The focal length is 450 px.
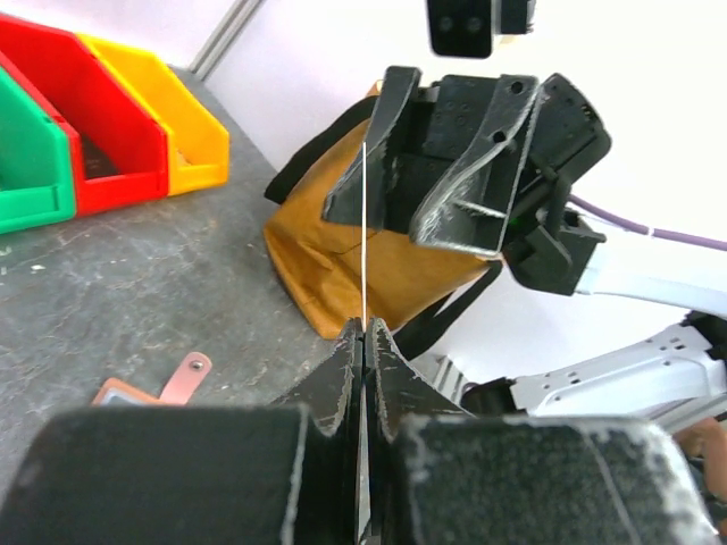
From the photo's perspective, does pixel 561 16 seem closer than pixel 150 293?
No

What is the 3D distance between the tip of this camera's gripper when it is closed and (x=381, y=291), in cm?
41.9

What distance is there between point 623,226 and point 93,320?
45.2 cm

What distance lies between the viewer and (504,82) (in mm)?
244

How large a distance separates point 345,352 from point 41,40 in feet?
1.639

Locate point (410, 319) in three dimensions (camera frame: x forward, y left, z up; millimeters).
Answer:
(603, -54, -62)

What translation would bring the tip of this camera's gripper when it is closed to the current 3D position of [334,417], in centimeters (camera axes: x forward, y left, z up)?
(-7.8, 0.4, -0.3)

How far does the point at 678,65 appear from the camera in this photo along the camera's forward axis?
61.1 cm

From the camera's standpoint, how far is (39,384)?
29.5 centimetres

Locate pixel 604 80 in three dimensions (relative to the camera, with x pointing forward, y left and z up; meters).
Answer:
(0.644, -0.343, 0.283)

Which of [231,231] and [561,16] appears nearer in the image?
[231,231]

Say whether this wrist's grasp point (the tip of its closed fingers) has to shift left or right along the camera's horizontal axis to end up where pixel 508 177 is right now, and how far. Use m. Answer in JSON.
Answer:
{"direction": "right", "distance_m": 0.080}

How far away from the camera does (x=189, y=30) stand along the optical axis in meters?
0.778

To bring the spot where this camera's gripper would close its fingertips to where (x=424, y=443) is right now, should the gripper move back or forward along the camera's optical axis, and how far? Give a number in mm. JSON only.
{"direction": "back", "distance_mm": 117}

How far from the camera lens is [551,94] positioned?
312mm

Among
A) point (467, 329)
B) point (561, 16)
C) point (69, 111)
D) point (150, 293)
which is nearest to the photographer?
point (150, 293)

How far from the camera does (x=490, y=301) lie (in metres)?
0.793

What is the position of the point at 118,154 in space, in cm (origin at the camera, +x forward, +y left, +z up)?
(47.1, 26.9, 12.7)

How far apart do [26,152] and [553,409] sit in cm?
52.7

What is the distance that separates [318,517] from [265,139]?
34.15 inches

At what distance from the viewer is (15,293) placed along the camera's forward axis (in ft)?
1.057

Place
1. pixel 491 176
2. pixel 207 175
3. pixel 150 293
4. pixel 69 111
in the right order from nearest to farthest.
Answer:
pixel 491 176, pixel 150 293, pixel 69 111, pixel 207 175

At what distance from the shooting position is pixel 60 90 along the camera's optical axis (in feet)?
1.516

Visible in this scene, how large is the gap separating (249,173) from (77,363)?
467mm

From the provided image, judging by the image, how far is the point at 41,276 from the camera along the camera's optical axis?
1.132 feet

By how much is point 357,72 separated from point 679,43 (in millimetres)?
482
